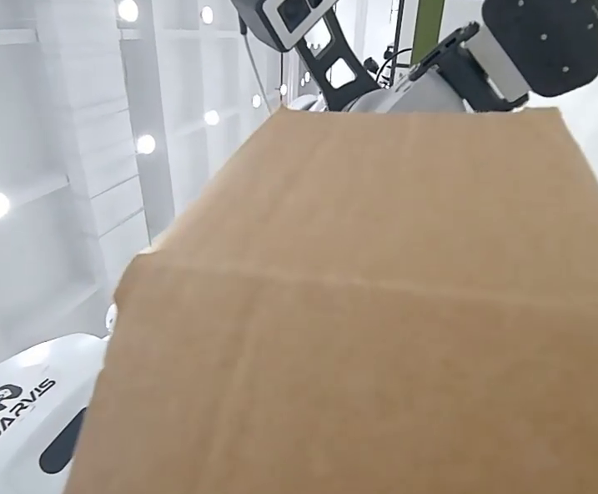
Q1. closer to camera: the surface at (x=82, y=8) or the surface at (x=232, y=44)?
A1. The surface at (x=82, y=8), by the look of it.

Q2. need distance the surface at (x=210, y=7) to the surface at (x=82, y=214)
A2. Just about 326 cm.

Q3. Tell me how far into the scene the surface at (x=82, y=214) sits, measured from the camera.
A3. 470 cm, roughly.

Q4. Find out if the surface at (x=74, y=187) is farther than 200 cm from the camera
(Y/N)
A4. Y

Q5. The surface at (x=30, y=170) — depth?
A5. The depth is 432 cm.

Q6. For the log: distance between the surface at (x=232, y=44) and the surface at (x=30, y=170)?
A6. Looks like 329 cm.

